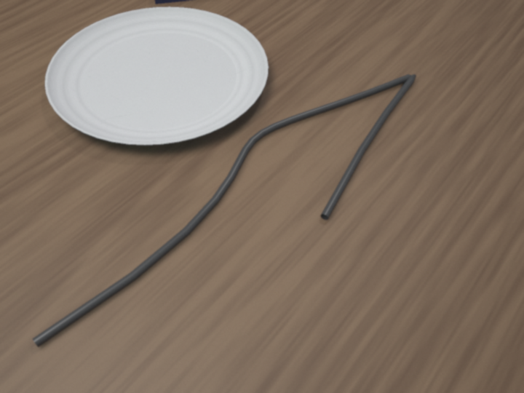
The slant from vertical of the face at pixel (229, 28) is 64°.
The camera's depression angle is 52°.
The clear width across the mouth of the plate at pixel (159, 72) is 13.8 centimeters.
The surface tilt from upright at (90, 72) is 90°.
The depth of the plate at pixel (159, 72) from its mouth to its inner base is 0.8 centimeters.
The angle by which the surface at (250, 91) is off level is 22°.
